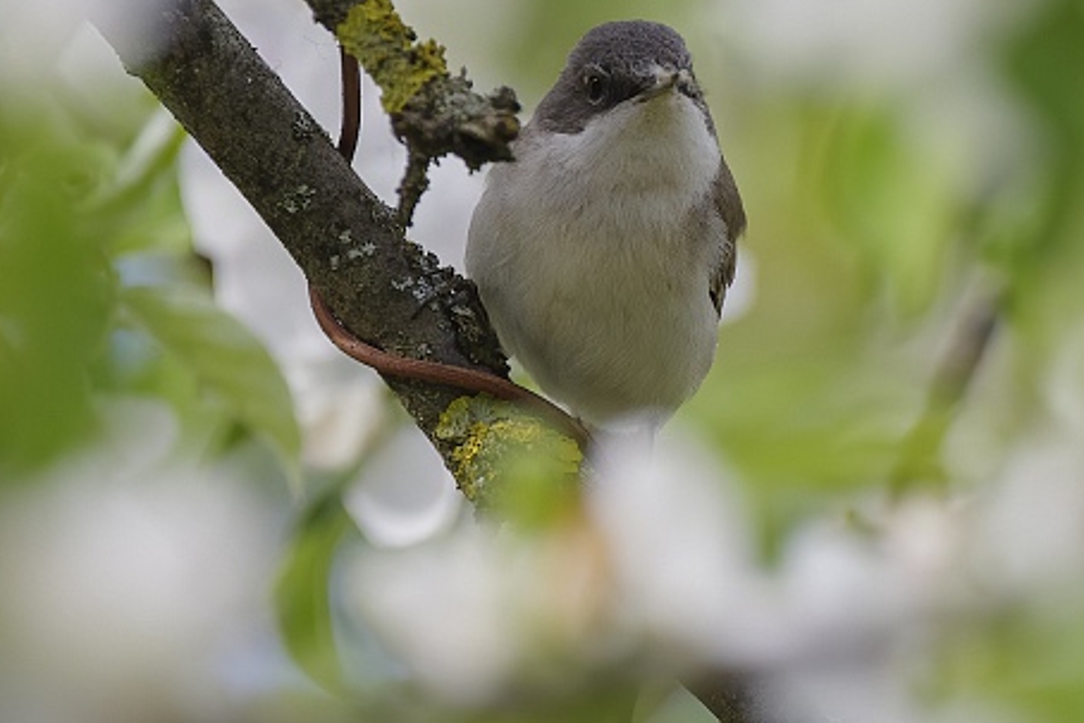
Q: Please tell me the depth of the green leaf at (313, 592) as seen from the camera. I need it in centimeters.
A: Around 47.9 cm
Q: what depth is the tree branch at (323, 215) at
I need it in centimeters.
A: Around 54.7 cm
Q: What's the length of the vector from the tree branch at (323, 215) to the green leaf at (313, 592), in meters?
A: Around 0.098 m
